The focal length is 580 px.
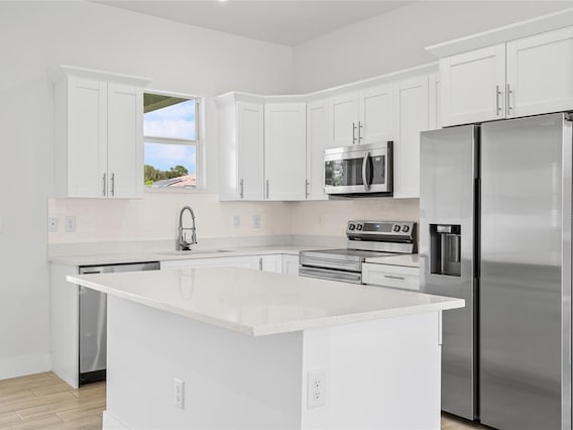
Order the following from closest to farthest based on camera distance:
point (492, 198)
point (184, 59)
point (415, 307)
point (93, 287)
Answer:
point (415, 307)
point (93, 287)
point (492, 198)
point (184, 59)

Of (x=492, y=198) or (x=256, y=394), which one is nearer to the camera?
(x=256, y=394)

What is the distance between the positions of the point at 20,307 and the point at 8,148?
121 cm

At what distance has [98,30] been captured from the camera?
4.80 m

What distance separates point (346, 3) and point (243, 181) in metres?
1.78

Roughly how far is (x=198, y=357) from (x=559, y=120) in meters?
2.15

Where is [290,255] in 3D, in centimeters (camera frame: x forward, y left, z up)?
(511, -3, -36)

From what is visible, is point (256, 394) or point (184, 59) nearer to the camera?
point (256, 394)

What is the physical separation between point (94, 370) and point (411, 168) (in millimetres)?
2768

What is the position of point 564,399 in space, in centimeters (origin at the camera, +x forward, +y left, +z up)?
(298, -143, -95)

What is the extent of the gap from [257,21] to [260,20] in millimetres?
37

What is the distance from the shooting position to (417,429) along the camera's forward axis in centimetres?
227

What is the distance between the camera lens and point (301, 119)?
5.38 meters

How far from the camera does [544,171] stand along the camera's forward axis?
9.96 feet

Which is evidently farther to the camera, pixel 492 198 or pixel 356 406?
pixel 492 198

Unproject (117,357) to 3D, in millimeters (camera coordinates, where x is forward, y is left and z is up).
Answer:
(3128, 919, -776)

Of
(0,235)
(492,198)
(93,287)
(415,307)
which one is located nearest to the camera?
(415,307)

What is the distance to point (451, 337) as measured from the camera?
3493 millimetres

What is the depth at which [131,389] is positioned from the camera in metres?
2.99

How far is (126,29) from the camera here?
16.3ft

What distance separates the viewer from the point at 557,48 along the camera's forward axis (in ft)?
10.3

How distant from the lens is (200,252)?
5.03 meters

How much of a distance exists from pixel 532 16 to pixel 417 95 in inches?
36.7
